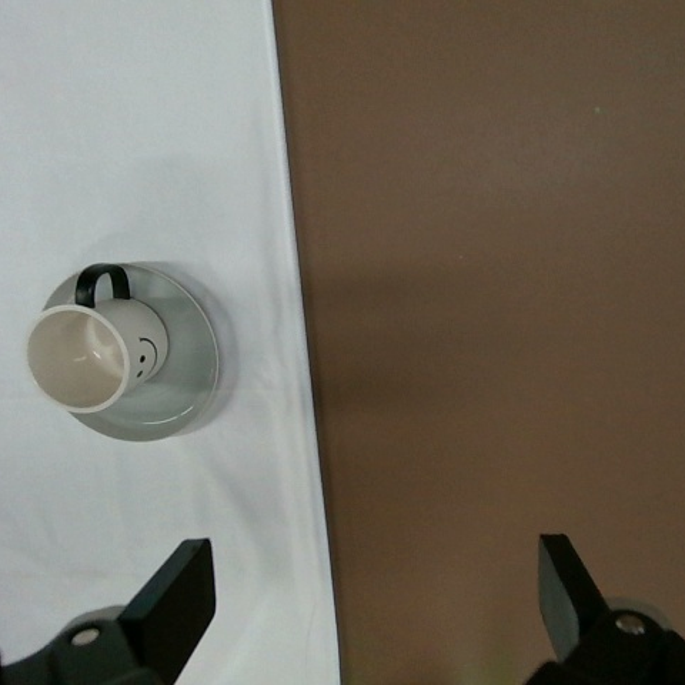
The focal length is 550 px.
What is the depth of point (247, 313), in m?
0.551
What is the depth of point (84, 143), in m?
0.519
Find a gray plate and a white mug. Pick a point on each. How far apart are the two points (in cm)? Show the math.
Gray plate: pixel (190, 381), depth ≈ 57.0 cm
White mug: pixel (82, 357), depth ≈ 56.8 cm
Gap across the image ≈ 11.5 cm
Depth gap = 57.0 − 56.8 = 0.2 cm
Total distance = √(gap across the image² + depth gap²) = √(11.5² + 0.2²) = 11.5 cm
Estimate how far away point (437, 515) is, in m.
0.596
